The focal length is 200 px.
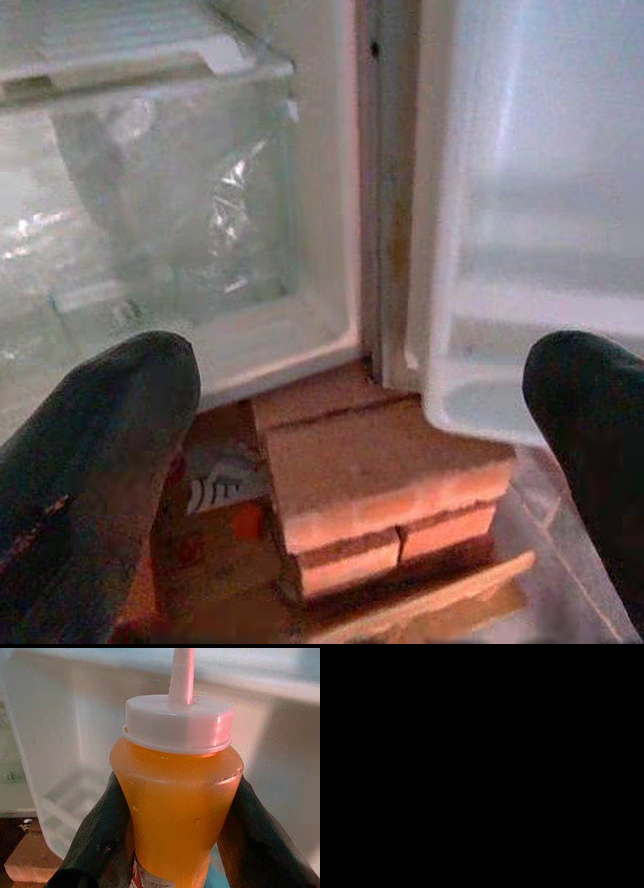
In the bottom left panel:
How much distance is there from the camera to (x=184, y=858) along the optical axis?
69 mm

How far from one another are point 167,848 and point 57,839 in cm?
31.2

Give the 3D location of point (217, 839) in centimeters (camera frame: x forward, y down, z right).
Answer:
(7.9, 2.9, 2.3)

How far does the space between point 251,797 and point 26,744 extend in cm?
27.9

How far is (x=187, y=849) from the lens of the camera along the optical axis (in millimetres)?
66

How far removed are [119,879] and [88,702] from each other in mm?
249

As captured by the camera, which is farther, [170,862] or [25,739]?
[25,739]

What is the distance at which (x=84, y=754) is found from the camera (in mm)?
315

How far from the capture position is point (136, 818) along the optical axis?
63 millimetres

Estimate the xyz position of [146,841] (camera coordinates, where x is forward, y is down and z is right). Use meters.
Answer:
(0.066, 0.025, -0.004)

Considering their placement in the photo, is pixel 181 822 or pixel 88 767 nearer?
pixel 181 822

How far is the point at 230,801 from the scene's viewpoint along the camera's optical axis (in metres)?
0.064

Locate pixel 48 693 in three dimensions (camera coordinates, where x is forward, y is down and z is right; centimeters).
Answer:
(24.8, -8.9, -13.7)

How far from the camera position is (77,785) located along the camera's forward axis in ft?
1.105

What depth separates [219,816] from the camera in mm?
64

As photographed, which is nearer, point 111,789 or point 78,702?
point 111,789

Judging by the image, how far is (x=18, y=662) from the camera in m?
0.210

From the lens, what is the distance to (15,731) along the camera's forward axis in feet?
0.790

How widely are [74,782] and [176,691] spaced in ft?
1.028
